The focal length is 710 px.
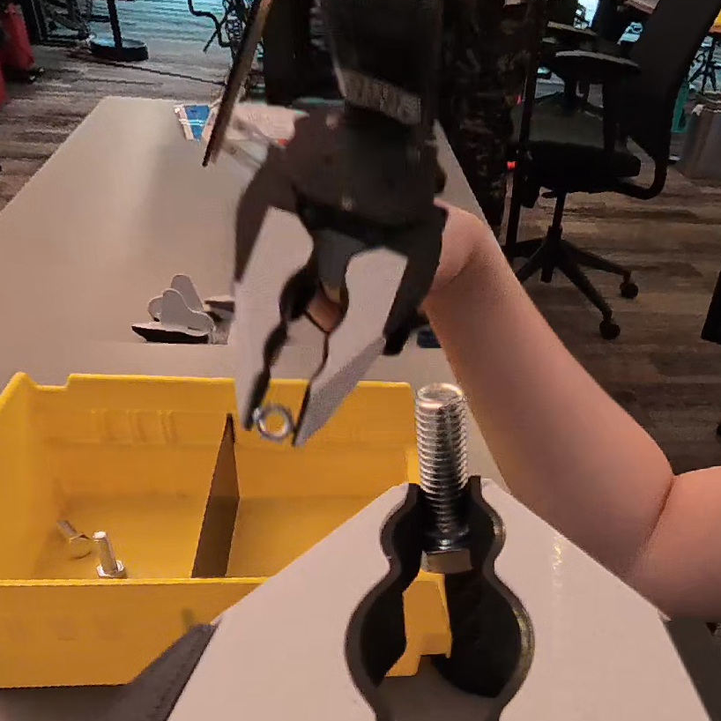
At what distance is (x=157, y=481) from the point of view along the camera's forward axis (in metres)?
0.580

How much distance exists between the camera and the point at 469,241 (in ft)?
1.390

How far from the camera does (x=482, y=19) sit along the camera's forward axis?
2086mm

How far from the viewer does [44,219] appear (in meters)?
1.225

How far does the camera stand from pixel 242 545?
53.5 centimetres

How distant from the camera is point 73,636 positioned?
39.0cm

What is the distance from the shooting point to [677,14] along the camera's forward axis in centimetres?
235.6

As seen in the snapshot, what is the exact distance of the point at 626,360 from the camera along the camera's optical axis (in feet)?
7.626

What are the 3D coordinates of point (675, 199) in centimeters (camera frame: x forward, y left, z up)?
(388.5, -167.0, 78.8)

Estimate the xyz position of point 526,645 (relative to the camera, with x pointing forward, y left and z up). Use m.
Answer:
(0.083, -0.021, -0.036)

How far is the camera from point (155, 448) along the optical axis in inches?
22.39

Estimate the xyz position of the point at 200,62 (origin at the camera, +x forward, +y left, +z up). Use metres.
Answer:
(5.863, 1.039, 1.915)
